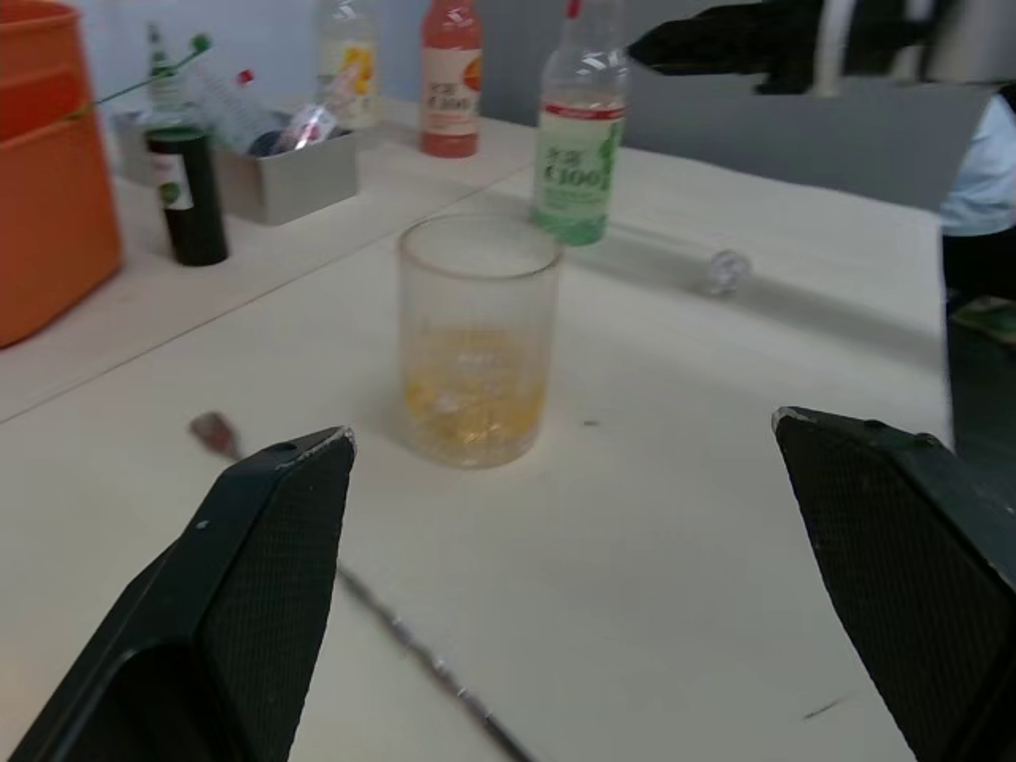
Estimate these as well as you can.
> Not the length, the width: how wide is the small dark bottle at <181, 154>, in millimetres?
It's about 33 mm across.
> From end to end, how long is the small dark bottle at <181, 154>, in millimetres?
Roughly 86 mm at its longest.
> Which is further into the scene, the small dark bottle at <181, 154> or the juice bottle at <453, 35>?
The juice bottle is farther.
